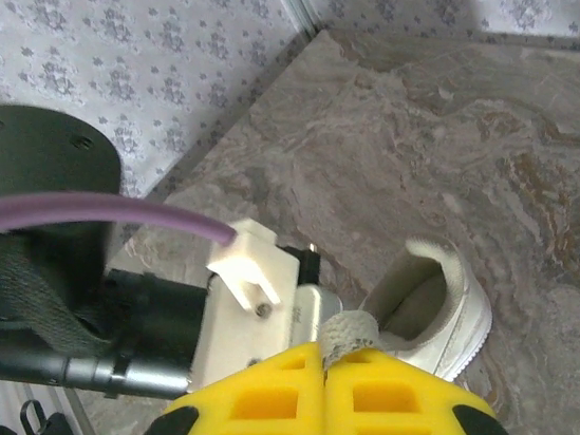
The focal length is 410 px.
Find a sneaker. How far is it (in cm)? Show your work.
Pixel: (430, 305)
Edges: (386, 273), (483, 342)
Span in the image = √((483 - 386)² + (342 - 273)²) = 119 px
True span ≈ 10.4 cm
Distance = focal length × true span / span in the image = 410 × 10.4 / 119 = 35.8 cm
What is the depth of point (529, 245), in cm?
39.2
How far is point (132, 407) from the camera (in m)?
0.480
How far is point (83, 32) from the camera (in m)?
0.584
